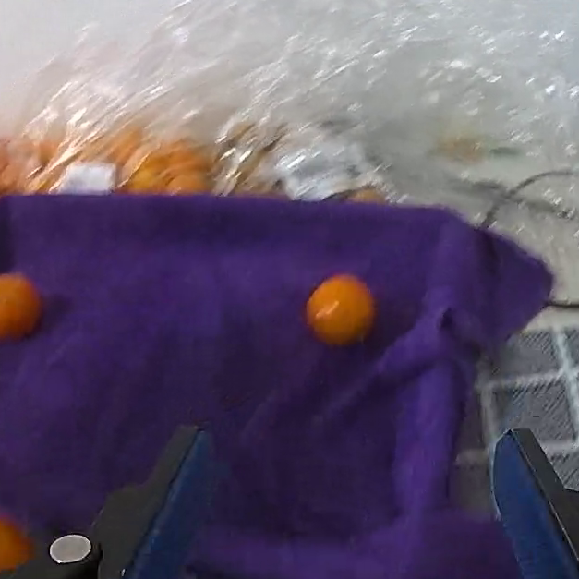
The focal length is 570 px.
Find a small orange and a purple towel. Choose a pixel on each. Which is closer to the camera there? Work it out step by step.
Small orange: at (338, 311), depth ~ 27.2 cm
Purple towel: at (174, 303), depth ~ 31.3 cm
Depths: 27.2 < 31.3
Closer: small orange
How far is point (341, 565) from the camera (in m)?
0.171
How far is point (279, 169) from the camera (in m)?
0.354
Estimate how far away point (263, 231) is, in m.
0.333
